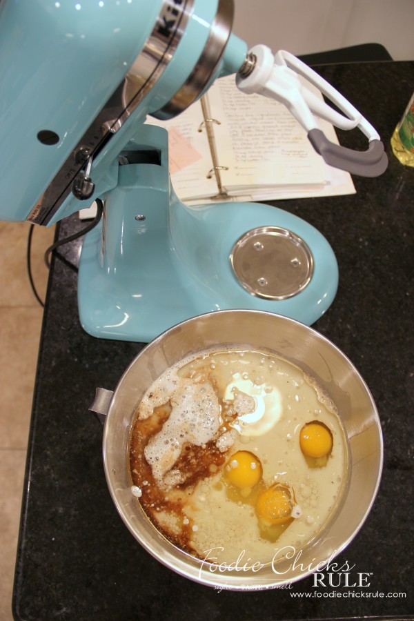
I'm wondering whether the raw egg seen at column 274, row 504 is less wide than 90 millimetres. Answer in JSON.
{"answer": true}

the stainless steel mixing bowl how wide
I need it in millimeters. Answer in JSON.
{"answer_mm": 238}

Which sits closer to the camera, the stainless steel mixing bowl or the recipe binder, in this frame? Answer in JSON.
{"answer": "stainless steel mixing bowl"}

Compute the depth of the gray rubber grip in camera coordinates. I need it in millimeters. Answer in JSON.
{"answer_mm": 569}

